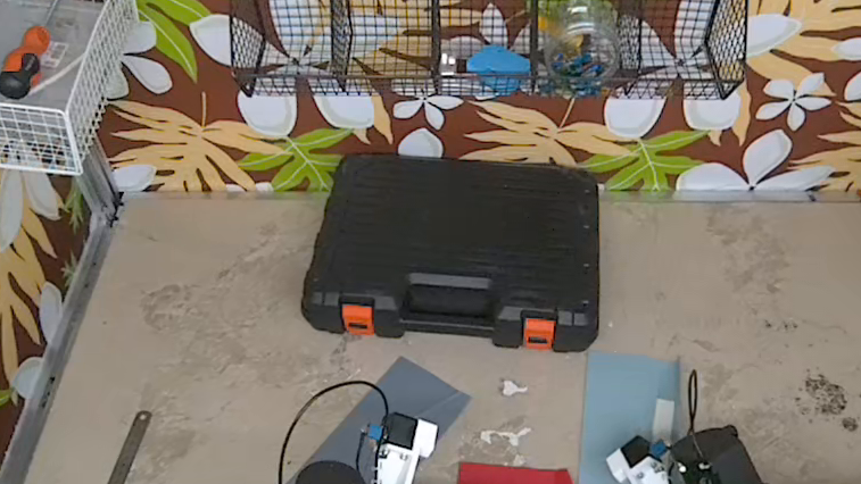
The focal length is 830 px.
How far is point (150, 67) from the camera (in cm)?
109.9
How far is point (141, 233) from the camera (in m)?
1.21
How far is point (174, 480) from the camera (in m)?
0.96
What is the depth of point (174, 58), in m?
1.08
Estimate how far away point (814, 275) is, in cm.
115.0
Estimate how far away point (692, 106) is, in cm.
114.8
